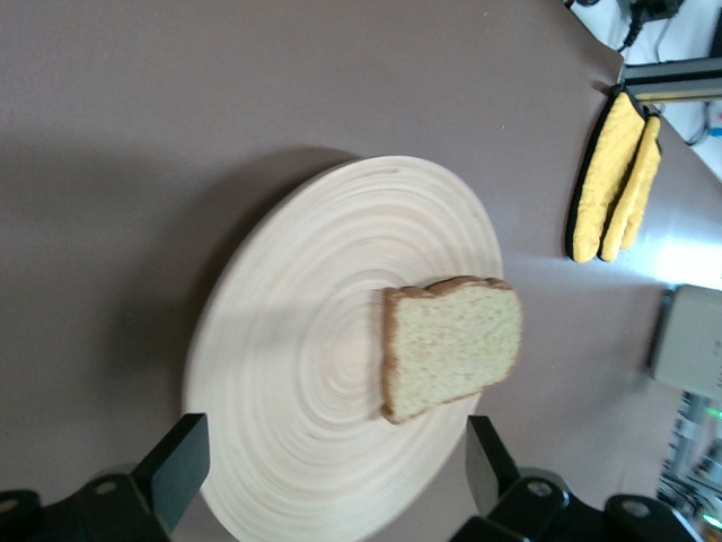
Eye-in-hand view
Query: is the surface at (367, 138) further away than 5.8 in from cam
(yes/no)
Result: yes
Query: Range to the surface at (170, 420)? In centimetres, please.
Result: Maybe 27.3 cm.
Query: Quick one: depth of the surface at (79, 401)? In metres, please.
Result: 0.233 m, roughly.
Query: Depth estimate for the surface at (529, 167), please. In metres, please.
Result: 0.496 m from the camera.
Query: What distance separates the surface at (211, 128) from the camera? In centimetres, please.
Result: It's roughly 25.0 cm from the lens.
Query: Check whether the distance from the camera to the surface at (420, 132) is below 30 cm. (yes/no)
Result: no
